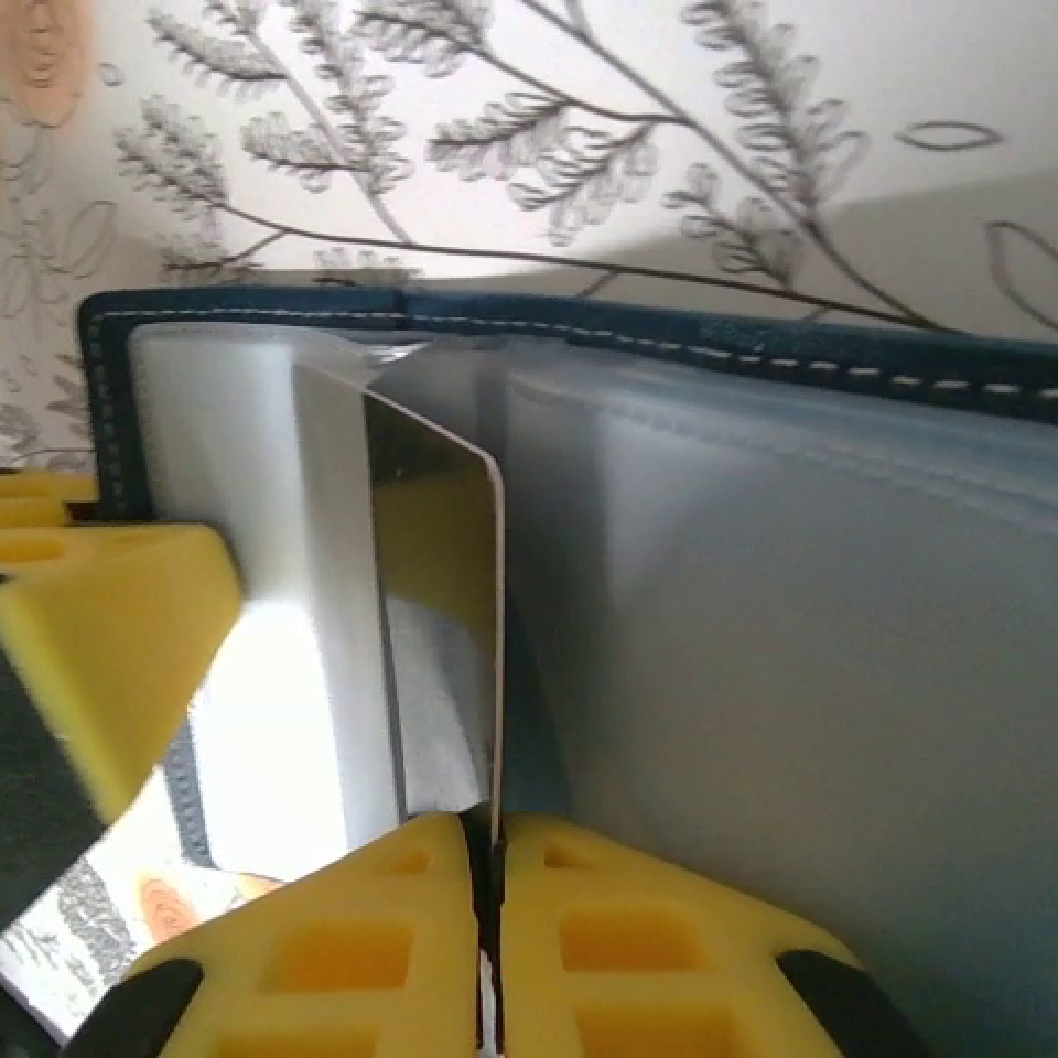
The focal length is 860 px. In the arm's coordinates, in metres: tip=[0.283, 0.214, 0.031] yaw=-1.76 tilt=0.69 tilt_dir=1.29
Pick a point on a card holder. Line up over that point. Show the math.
Card holder: pixel (757, 331)
Going straight down, the gripper lands at: (548, 799)
Error right in the image ≈ 0.017 m
Error up in the image ≈ 0.055 m
Image right, in the arm's axes = (cos(yaw), sin(yaw)) = (cos(-1.76), sin(-1.76)) = (-0.188, -0.982)
Image up, in the arm's axes = (-sin(yaw), cos(yaw)) = (0.982, -0.188)
Move = error right * image right + error up * image up = 0.017 * (-0.188, -0.982) + 0.055 * (0.982, -0.188) = (0.051, -0.027) m
Target = tip + move = (0.283, 0.214) + (0.051, -0.027) = (0.334, 0.187) m
Distance to move = sqrt(0.051^2 + (-0.027)^2) = 0.058 m
Lined up already (within 0.02 m)? 0.058 >= 0.02, so no
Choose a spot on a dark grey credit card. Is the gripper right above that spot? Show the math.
Dark grey credit card: pixel (437, 616)
Going straight down, the gripper lands at: (548, 799)
Error right in the image ≈ -0.016 m
Error up in the image ≈ 0.019 m
Image right, in the arm's axes = (cos(yaw), sin(yaw)) = (cos(-1.76), sin(-1.76)) = (-0.188, -0.982)
Image up, in the arm's axes = (-sin(yaw), cos(yaw)) = (0.982, -0.188)
Move = error right * image right + error up * image up = -0.016 * (-0.188, -0.982) + 0.019 * (0.982, -0.188) = (0.022, 0.012) m
Target = tip + move = (0.283, 0.214) + (0.022, 0.012) = (0.305, 0.226) m
Distance to move = sqrt(0.022^2 + 0.012^2) = 0.025 m
Lined up (within 0.02 m)? 0.025 >= 0.02, so no
